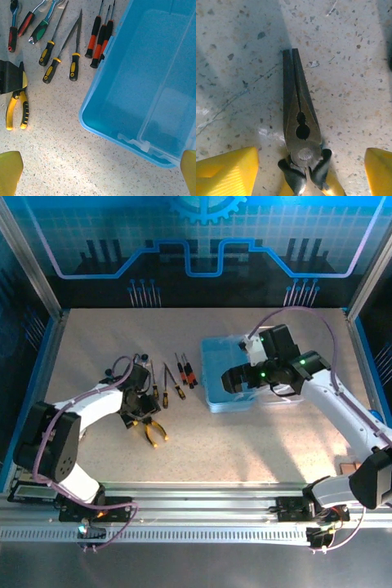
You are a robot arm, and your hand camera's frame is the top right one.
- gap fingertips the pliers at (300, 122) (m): 0.022
